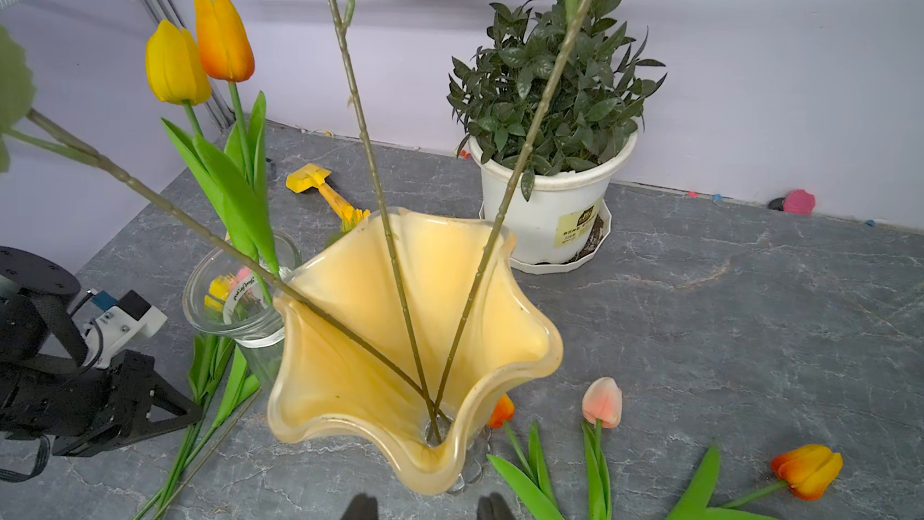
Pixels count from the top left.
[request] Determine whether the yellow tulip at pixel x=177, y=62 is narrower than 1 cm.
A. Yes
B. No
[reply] B
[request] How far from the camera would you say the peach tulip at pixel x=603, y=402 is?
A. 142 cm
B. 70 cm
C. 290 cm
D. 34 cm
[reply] D
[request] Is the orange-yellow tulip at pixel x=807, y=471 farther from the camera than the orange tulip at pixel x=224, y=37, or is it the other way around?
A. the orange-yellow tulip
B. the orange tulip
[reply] A
